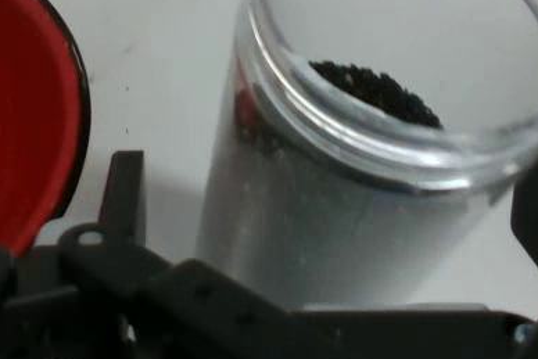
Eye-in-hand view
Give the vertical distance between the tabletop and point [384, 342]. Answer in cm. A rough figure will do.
Its height is 18 cm.
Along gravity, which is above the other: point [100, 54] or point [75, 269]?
It's point [75, 269].
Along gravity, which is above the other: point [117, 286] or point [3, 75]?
Point [117, 286] is higher.
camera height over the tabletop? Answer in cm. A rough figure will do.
It's 29 cm up.
